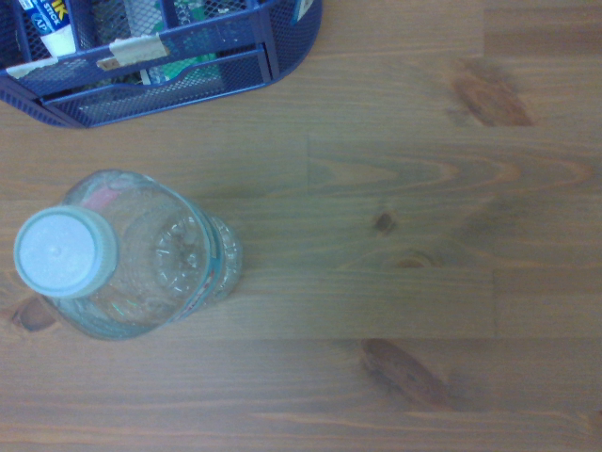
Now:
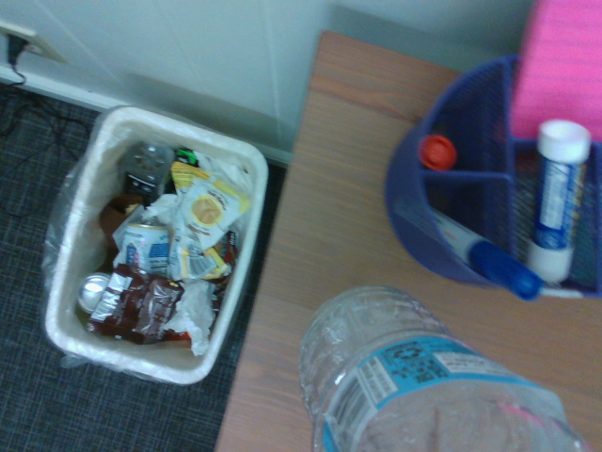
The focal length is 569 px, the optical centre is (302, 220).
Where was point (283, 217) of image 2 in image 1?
out of view
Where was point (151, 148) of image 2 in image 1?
out of view
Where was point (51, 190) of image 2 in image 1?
out of view
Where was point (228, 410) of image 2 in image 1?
out of view
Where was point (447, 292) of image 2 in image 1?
[86, 143]
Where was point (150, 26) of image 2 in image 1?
out of view
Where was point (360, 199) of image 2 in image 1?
out of view
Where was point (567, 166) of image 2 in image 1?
out of view
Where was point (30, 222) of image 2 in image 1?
out of view
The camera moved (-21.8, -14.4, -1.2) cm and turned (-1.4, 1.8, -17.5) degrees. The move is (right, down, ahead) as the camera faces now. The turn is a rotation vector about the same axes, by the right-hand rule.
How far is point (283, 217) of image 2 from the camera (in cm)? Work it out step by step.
Same point in image 1: out of view, so can't triangulate
Depth by eye ≈ 36.5 cm
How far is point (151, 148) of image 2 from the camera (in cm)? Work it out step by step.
Same point in image 1: out of view, so can't triangulate
Depth by eye ≈ 77.3 cm
